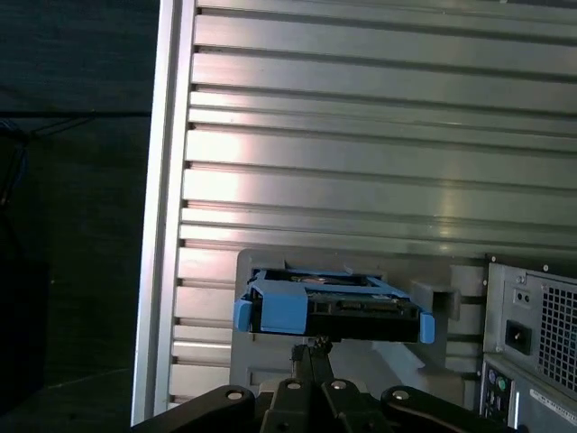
Question: Is the camera more than 100 millimeters away from the disk located at (334, 307)?
Answer: yes

Question: Tell me the distance from the viewpoint to the case located at (532, 352).
Answer: 309 millimeters

Question: Estimate the camera's range to the slatted metal table located at (361, 152).
Answer: 365 millimeters

Question: Who is nearer to the camera, the spot at (103, 379) or the spot at (280, 245)?
Answer: the spot at (280, 245)

Question: how far the slatted metal table located at (361, 152) from the disk located at (334, 307)
Answer: 202 millimeters

Question: Check whether the distance from the camera to the spot at (249, 314) is below 90 millimeters.
Answer: no

